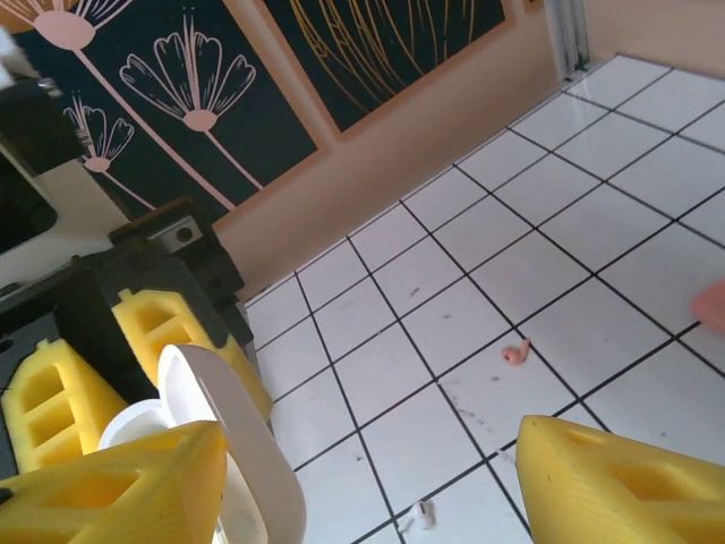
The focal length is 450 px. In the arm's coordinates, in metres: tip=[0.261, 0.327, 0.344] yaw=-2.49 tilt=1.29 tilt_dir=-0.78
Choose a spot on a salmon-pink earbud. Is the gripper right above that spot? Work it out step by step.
Salmon-pink earbud: pixel (517, 354)
Spot straight below the gripper: below the picture
Gap right in the picture ≈ 0.018 m
Gap up in the picture ≈ 0.223 m
Picture right, in the arm's axes = (cos(yaw), sin(yaw)) = (cos(-2.49), sin(-2.49)) = (-0.795, -0.606)
Picture up, in the arm's axes = (-sin(yaw), cos(yaw)) = (0.606, -0.795)
Move = gap right * picture right + gap up * picture up = 0.018 * (-0.795, -0.606) + 0.223 * (0.606, -0.795) = (0.121, -0.188) m
New position = tip + move = (0.261, 0.327) + (0.121, -0.188) = (0.382, 0.139) m
Length of the move = sqrt(0.121^2 + (-0.188)^2) = 0.224 m
Lined up (within 0.02 m)? 0.224 >= 0.02, so no
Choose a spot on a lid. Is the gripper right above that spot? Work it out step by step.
Lid: pixel (233, 448)
Spot straight below the gripper: below the picture
Gap right in the picture ≈ -0.026 m
Gap up in the picture ≈ -0.001 m
Picture right, in the arm's axes = (cos(yaw), sin(yaw)) = (cos(-2.49), sin(-2.49)) = (-0.795, -0.606)
Picture up, in the arm's axes = (-sin(yaw), cos(yaw)) = (0.606, -0.795)
Move = gap right * picture right + gap up * picture up = -0.026 * (-0.795, -0.606) + (-0.001) * (0.606, -0.795) = (0.020, 0.017) m
New position = tip + move = (0.261, 0.327) + (0.020, 0.017) = (0.281, 0.344) m
Length of the move = sqrt(0.020^2 + 0.017^2) = 0.026 m
Lined up (within 0.02 m)? 0.026 >= 0.02, so no
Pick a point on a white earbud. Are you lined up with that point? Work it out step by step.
White earbud: pixel (423, 517)
Spot straight below the gripper: below the picture
Gap right in the picture ≈ -0.097 m
Gap up in the picture ≈ 0.088 m
Picture right, in the arm's axes = (cos(yaw), sin(yaw)) = (cos(-2.49), sin(-2.49)) = (-0.795, -0.606)
Picture up, in the arm's axes = (-sin(yaw), cos(yaw)) = (0.606, -0.795)
Move = gap right * picture right + gap up * picture up = -0.097 * (-0.795, -0.606) + 0.088 * (0.606, -0.795) = (0.130, -0.011) m
New position = tip + move = (0.261, 0.327) + (0.130, -0.011) = (0.391, 0.316) m
Length of the move = sqrt(0.130^2 + (-0.011)^2) = 0.130 m
Lined up (within 0.02 m)? 0.130 >= 0.02, so no
